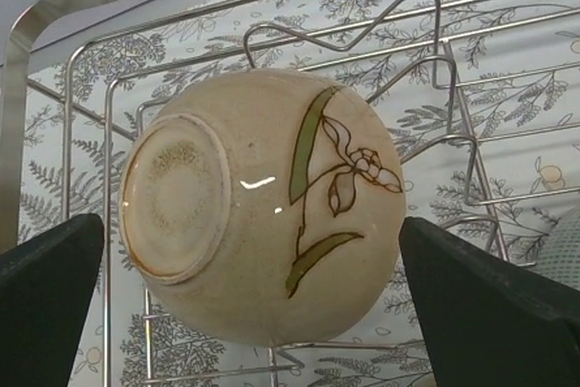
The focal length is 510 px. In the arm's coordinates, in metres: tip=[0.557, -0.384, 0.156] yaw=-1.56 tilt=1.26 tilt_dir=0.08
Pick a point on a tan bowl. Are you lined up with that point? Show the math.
Tan bowl: at (261, 207)
Going straight down, the gripper lands at: (257, 235)
Gap right in the picture ≈ 0.001 m
Gap up in the picture ≈ 0.008 m
Picture right, in the arm's axes = (cos(yaw), sin(yaw)) = (cos(-1.56), sin(-1.56)) = (0.011, -1.000)
Picture up, in the arm's axes = (-sin(yaw), cos(yaw)) = (1.000, 0.011)
Move = gap right * picture right + gap up * picture up = 0.001 * (0.011, -1.000) + 0.008 * (1.000, 0.011) = (0.008, -0.001) m
New position = tip + move = (0.557, -0.384) + (0.008, -0.001) = (0.565, -0.385) m
Distance to move = sqrt(0.008^2 + (-0.001)^2) = 0.008 m
Lined up (within 0.02 m)? 0.008 < 0.02, so yes
